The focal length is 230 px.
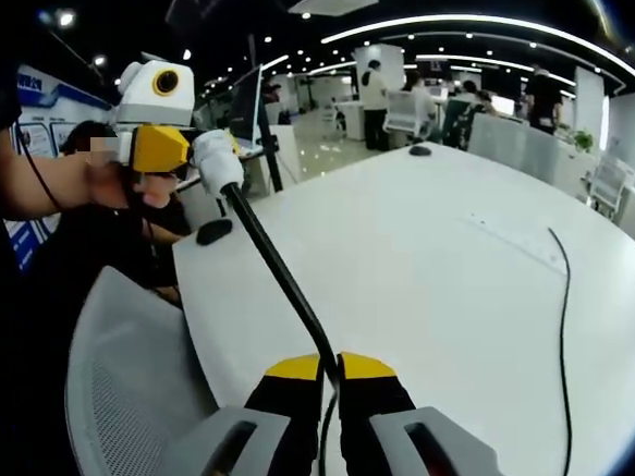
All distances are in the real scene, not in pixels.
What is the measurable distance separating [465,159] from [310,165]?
2.663 m

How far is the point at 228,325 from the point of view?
316 millimetres

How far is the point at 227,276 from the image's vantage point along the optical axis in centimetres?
40.8

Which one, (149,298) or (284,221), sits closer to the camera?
(149,298)

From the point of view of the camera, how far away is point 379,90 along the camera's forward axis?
8.812ft

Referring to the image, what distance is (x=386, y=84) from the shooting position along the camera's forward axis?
8.495 ft

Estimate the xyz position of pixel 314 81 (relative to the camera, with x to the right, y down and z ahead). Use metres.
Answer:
(-0.100, -3.942, 4.827)

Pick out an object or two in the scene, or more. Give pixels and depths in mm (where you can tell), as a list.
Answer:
- cable (280, 278)
- gland (216, 160): 87 mm
- grey chair (127, 398)

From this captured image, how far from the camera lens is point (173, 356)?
9.97 inches

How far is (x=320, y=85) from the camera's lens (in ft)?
15.854

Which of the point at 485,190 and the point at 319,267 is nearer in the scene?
the point at 319,267

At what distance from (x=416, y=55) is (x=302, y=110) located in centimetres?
346.2

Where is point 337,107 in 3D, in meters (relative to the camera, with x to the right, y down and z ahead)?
(0.373, -2.562, 3.992)

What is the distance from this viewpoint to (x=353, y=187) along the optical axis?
2.089 feet

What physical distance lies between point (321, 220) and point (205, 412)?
1.431ft

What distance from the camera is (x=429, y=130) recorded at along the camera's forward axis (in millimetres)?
2517

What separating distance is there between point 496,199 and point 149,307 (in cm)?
83.4

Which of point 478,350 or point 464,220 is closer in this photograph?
point 478,350
